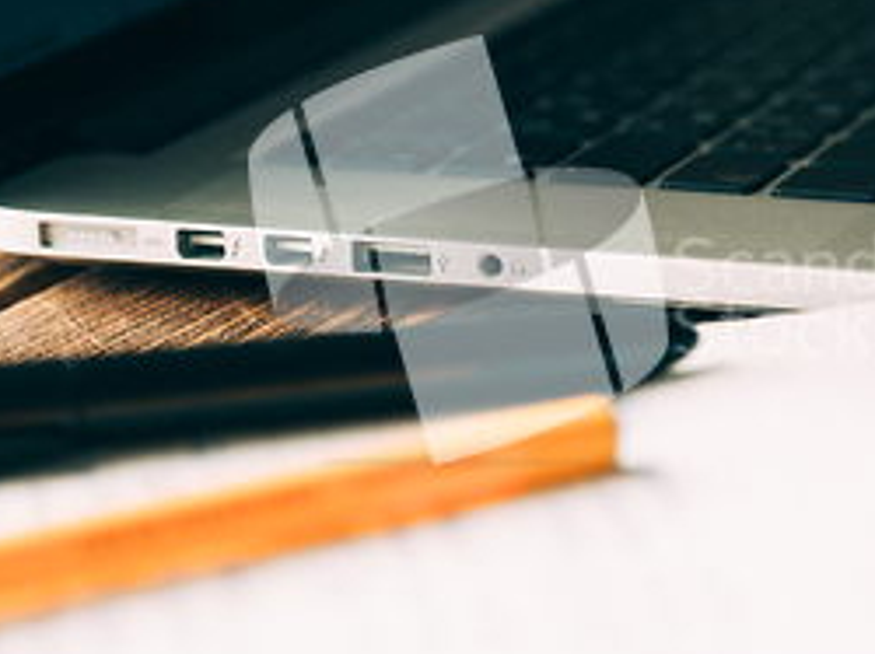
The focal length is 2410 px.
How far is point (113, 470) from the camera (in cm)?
33.1
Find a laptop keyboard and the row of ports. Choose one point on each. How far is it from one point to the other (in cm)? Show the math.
Laptop keyboard: at (834, 33), depth ≈ 48.1 cm
Row of ports: at (313, 250), depth ≈ 39.6 cm
Gap across the image ≈ 10.1 cm
Depth gap = 48.1 - 39.6 = 8.5 cm
Total distance = sqrt(gap across the image^2 + depth gap^2) = sqrt(10.1^2 + 8.5^2) = 13.2 cm
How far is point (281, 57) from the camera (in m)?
0.47
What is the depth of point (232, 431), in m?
0.34
